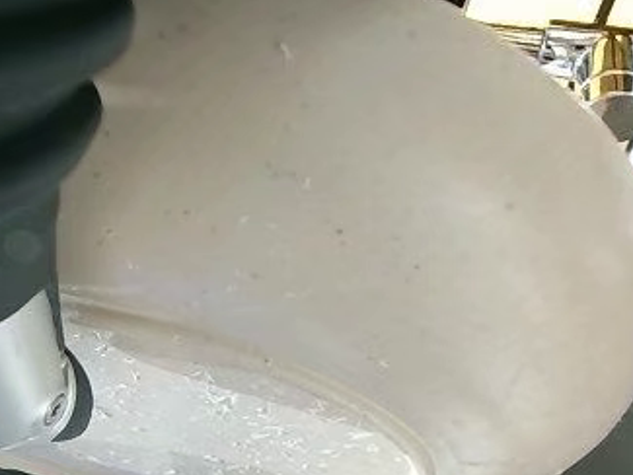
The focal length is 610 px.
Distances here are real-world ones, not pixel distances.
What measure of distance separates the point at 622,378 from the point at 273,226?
0.084 m

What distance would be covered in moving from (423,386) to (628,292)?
0.044 m

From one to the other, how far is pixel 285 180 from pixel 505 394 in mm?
65

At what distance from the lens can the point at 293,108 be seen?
0.086 m

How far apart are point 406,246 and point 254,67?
0.035 m

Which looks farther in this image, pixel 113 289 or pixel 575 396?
pixel 575 396

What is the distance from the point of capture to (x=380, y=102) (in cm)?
8.8

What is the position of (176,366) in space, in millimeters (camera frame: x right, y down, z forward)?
(-29, 27, 122)

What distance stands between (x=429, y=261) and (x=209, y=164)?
37 mm

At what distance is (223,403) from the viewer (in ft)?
0.496

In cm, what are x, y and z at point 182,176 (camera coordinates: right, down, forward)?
(-2.1, -1.0, 9.4)

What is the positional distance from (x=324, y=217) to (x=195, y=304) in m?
0.024

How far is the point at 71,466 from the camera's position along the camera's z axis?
0.641 ft

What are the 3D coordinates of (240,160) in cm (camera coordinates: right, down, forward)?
(-1.1, -1.1, 9.1)

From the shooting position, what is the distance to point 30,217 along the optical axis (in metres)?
0.070

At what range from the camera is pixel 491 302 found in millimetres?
99

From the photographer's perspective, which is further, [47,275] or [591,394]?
[591,394]

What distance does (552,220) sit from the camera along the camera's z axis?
10.8cm

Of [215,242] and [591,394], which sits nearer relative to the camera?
[215,242]

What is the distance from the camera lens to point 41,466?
0.205 metres

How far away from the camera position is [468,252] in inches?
3.84
